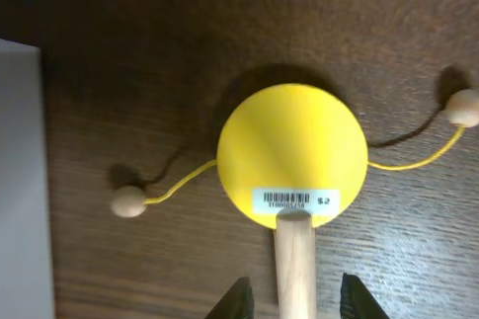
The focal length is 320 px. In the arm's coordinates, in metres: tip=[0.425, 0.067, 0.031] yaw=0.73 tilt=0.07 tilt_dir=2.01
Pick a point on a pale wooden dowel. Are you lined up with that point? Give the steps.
Pale wooden dowel: at (294, 236)
Spot straight below the gripper: (287, 253)
Gap right in the image: about 0.002 m
Gap up in the image: about 0.007 m
Image right, in the arm's axes = (cos(yaw), sin(yaw)) = (cos(0.73), sin(0.73)) = (0.745, 0.667)
Image up, in the arm's axes = (-sin(yaw), cos(yaw)) = (-0.667, 0.745)
Move = gap right * image right + gap up * image up = 0.002 * (0.745, 0.667) + 0.007 * (-0.667, 0.745) = (-0.003, 0.007) m
Goal = tip + move = (0.425, 0.067) + (-0.003, 0.007) = (0.422, 0.074) m
Length of the move = sqrt((-0.003)^2 + 0.007^2) = 0.008 m
Lined up (within 0.02 m)? 0.008 < 0.02, so yes
